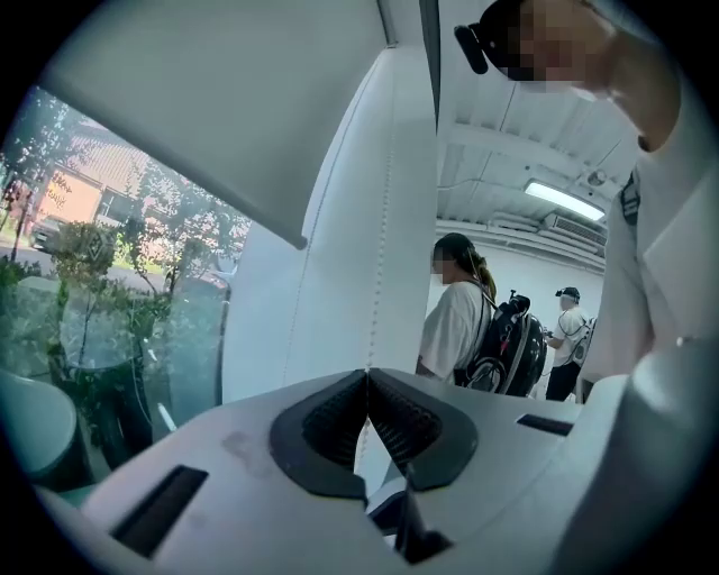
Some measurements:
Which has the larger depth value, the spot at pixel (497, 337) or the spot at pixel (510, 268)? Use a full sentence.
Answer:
Of the spot at pixel (497, 337) and the spot at pixel (510, 268), the one farther from the camera is the spot at pixel (510, 268).
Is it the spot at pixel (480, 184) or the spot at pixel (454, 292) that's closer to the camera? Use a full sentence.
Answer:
When the spot at pixel (480, 184) and the spot at pixel (454, 292) are compared by distance to the camera, the closer is the spot at pixel (454, 292).
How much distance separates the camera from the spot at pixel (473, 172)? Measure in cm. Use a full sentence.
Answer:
In camera coordinates, the spot at pixel (473, 172) has a depth of 147.8 cm.
